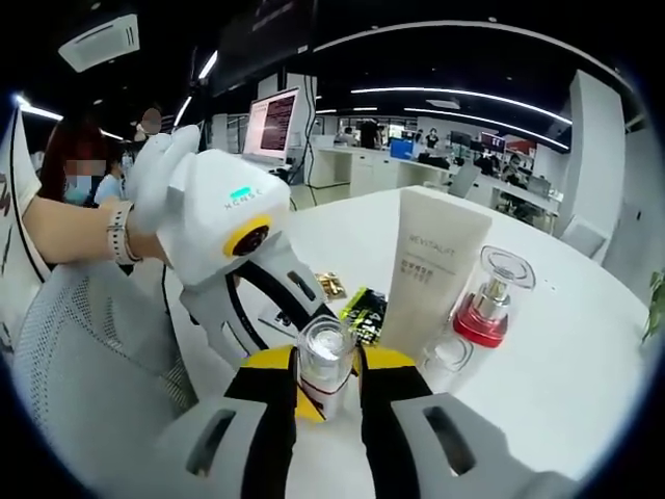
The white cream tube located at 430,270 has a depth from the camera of 12.4 cm.
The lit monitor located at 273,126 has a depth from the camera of 58.7 cm.
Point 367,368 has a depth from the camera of 8.3 cm.
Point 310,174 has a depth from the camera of 346.6 cm.
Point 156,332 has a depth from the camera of 22.5 cm.
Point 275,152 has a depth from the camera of 59.1 cm.
